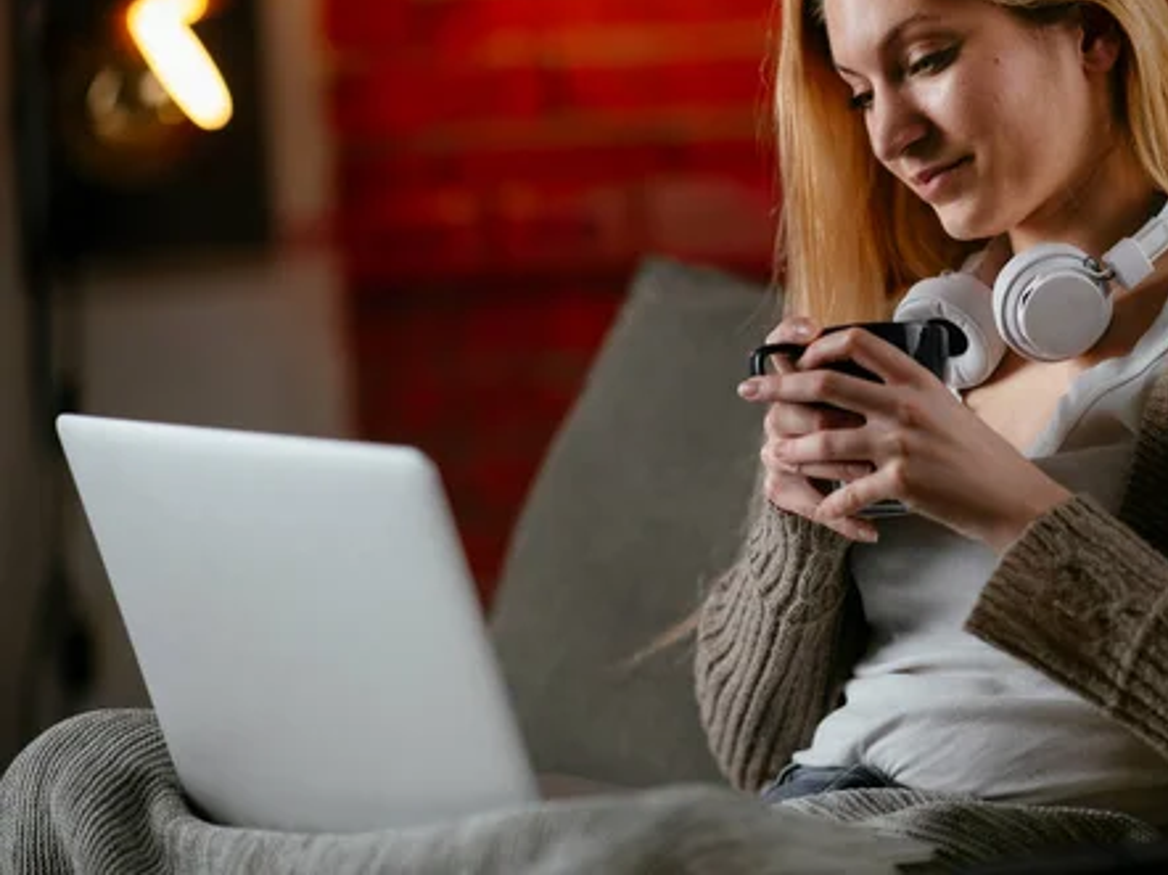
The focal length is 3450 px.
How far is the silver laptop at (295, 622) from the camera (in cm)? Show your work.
Endpoints: (58, 418), (534, 798)
Actual size ≈ 32.9 cm
Size in pixels = √((534 − 58)² + (798 − 418)²) = 609 px
Depth = focal length × actual size / size in pixels = 3450 × 32.9 / 609 = 186.4 cm
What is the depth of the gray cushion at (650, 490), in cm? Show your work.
Endpoints: (660, 258), (594, 781)
Actual size ≈ 39.9 cm
Size in pixels = √((660 − 594)² + (781 − 258)²) = 527 px
Depth = focal length × actual size / size in pixels = 3450 × 39.9 / 527 = 261.2 cm
